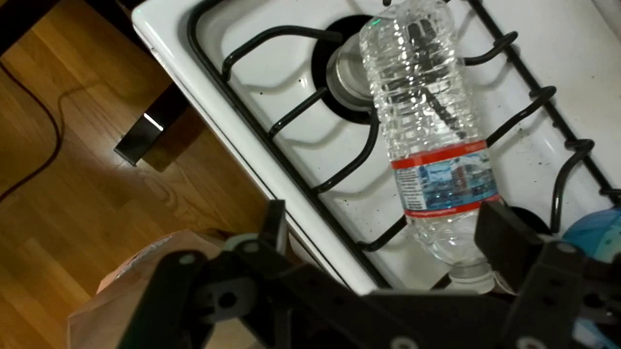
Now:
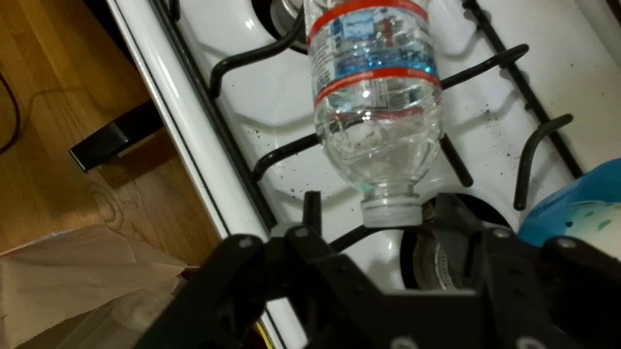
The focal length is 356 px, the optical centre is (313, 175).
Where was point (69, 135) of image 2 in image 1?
[105, 130]
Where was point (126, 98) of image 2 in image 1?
[143, 82]
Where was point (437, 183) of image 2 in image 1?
hidden
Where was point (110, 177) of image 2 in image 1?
[154, 162]
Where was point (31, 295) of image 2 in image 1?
hidden
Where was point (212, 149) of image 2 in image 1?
[325, 234]
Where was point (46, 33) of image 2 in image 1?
[47, 32]
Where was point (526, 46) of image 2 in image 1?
[554, 90]
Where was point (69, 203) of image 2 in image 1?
[126, 192]
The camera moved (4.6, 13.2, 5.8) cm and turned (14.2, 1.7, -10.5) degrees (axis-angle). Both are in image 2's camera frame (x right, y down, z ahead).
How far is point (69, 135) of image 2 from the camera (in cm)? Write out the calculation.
Match in image 1: (105, 130)
Lens distortion: small
Corrected for the turn = (105, 130) rotated by (-14.2, -1.7, 10.5) degrees = (97, 180)
Disparity in y = 180 - 135 = 45 px
Pixels from centre = 180 - 175 = 5 px
Depth = (focal length · move down - pixels from centre · move ahead) / disparity = (356 · 13.2 - 5 · 5.8) / 45 = (4699.2 - 29) / 45 = 4670.2 / 45 = 103.8 cm
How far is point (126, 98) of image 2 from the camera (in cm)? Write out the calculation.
Match in image 1: (143, 82)
Lens distortion: small
Corrected for the turn = (143, 82) rotated by (-14.2, -1.7, 10.5) degrees = (149, 142)
Disparity in y = 142 - 98 = 44 px
Pixels from centre = 142 - 175 = -33 px
Depth = (focal length · move down - pixels from centre · move ahead) / disparity = (356 · 13.2 - (-33) · 5.8) / 44 = (4699.2 - (-191.4)) / 44 = 4890.6 / 44 = 111.2 cm
